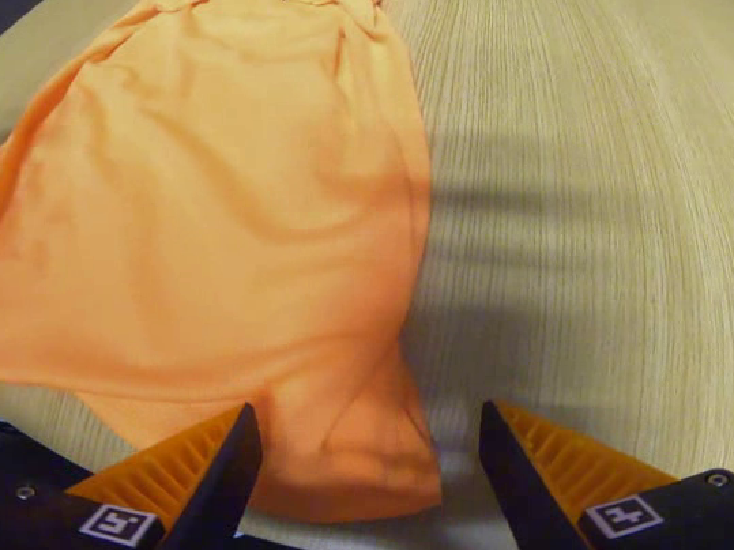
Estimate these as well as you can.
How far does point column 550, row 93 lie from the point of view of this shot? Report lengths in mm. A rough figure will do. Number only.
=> 219
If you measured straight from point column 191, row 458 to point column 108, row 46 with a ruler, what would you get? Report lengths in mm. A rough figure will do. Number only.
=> 346
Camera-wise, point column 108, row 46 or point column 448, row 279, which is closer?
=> point column 448, row 279
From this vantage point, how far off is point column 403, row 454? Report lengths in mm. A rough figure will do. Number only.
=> 144
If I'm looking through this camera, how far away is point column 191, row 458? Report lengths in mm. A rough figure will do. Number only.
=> 109
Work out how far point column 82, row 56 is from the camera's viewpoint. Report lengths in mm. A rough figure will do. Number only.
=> 251
